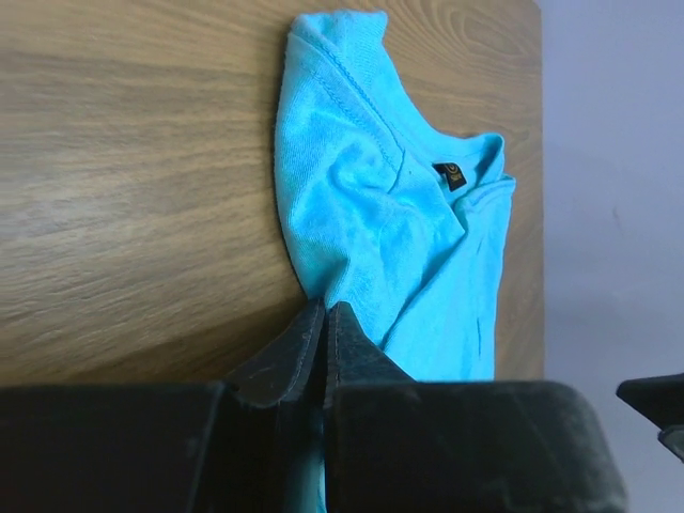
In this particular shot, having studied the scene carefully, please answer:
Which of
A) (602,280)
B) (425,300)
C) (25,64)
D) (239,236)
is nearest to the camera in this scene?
(25,64)

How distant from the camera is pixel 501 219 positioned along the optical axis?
296mm

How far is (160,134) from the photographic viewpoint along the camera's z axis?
0.10 metres

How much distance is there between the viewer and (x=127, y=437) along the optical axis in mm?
32

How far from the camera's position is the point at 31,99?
7.9cm

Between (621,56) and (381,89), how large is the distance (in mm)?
433

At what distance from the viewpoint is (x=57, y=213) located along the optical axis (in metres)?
0.08

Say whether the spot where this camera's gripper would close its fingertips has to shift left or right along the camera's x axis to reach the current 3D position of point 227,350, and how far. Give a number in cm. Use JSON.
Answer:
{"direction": "left", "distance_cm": 2.8}

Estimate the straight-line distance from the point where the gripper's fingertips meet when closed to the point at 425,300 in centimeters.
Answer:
6.4

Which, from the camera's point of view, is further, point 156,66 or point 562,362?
point 562,362

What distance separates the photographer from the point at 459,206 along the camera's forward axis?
0.777 feet

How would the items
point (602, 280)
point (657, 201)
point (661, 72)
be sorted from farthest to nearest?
point (602, 280) > point (657, 201) > point (661, 72)

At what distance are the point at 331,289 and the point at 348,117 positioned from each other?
0.06 meters

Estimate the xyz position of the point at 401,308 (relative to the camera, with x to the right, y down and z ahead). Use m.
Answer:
(0.025, 0.020, 0.187)

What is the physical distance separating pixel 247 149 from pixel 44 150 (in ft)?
0.17

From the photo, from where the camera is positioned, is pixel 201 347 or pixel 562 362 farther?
pixel 562 362

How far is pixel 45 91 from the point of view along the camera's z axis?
0.08 m

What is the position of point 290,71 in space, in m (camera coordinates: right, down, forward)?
(-0.017, -0.060, 0.131)

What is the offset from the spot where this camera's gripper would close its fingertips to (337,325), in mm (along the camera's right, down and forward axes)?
(4, 1, -35)

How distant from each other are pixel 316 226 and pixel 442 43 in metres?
0.17

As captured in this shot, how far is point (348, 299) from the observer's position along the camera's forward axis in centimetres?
15.1

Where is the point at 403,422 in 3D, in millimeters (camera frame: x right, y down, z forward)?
(5, 12, 32)

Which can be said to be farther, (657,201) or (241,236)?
(657,201)

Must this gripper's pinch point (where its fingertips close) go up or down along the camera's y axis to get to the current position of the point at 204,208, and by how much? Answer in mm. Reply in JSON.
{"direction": "up", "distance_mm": 31}

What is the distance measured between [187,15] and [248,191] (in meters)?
0.05

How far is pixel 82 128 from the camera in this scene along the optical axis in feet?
0.28

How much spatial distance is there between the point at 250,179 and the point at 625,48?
506 millimetres
